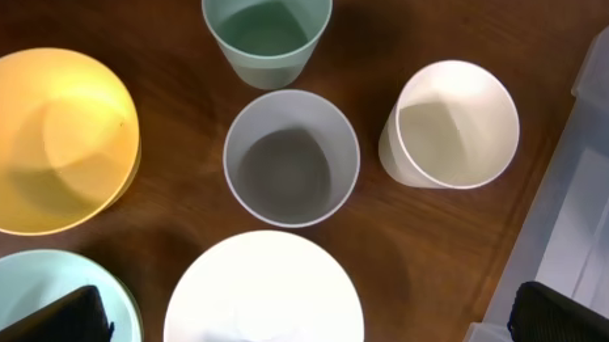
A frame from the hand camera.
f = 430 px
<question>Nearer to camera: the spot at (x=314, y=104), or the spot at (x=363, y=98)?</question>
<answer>the spot at (x=314, y=104)</answer>
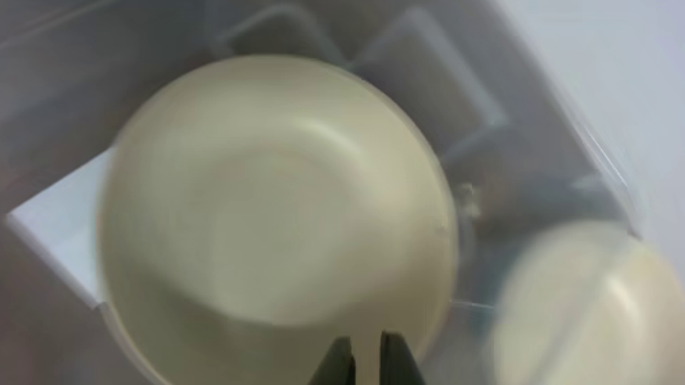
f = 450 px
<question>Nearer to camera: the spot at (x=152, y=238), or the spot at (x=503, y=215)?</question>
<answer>the spot at (x=152, y=238)</answer>
